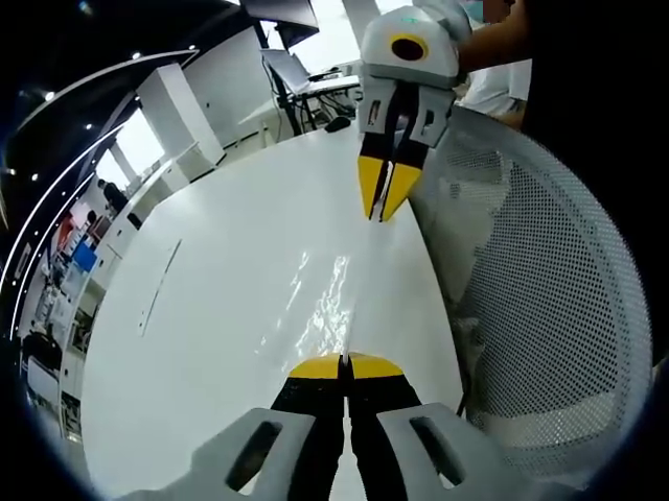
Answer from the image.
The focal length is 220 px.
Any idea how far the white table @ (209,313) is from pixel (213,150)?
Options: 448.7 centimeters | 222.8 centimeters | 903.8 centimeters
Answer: 448.7 centimeters
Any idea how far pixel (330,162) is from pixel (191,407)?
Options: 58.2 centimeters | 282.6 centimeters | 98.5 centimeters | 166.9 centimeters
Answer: 58.2 centimeters
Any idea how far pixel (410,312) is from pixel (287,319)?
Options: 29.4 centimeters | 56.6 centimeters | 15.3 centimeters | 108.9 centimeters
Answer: 15.3 centimeters
